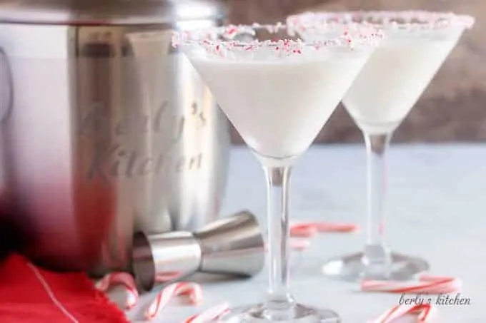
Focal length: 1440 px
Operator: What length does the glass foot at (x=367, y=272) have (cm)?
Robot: 6.2 cm
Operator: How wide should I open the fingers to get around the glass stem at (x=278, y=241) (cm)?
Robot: 1.1 cm
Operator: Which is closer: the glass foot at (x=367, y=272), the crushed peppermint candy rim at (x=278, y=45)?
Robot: the crushed peppermint candy rim
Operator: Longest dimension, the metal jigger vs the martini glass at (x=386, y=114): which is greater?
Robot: the martini glass
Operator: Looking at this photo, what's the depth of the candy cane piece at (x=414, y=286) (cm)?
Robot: 80.0 cm
